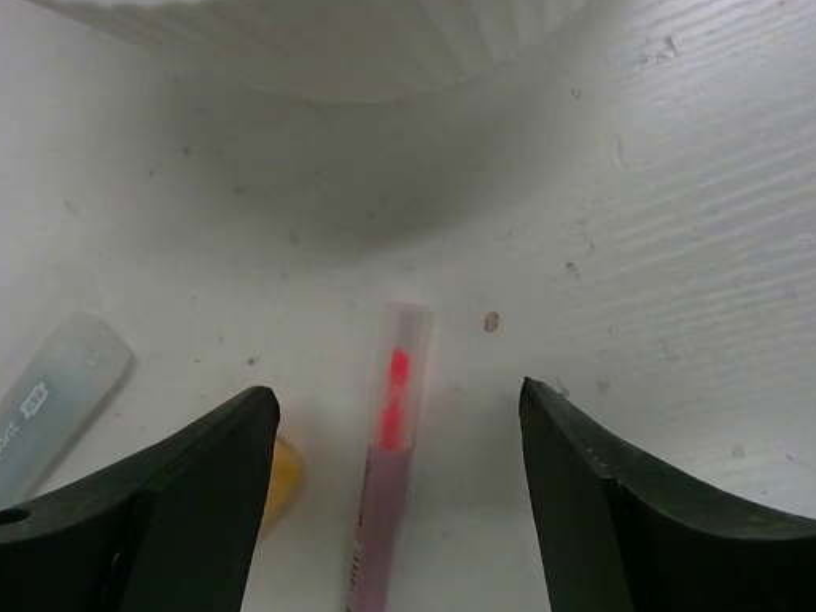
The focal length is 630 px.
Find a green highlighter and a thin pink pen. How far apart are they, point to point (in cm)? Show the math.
Green highlighter: at (27, 423), depth ≈ 18.6 cm
Thin pink pen: at (380, 519), depth ≈ 17.2 cm
Difference across the image ≈ 10.9 cm
Depth difference = 18.6 − 17.2 = 1.4 cm
Distance = √(difference across the image² + depth difference²) = √(10.9² + 1.4²) = 11.0 cm
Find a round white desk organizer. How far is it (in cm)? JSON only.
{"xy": [385, 26], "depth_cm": 8.6}
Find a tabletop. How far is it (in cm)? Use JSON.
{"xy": [735, 248], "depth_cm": 14.8}
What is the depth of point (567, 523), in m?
0.102
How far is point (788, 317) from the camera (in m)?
0.148
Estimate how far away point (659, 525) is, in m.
0.066
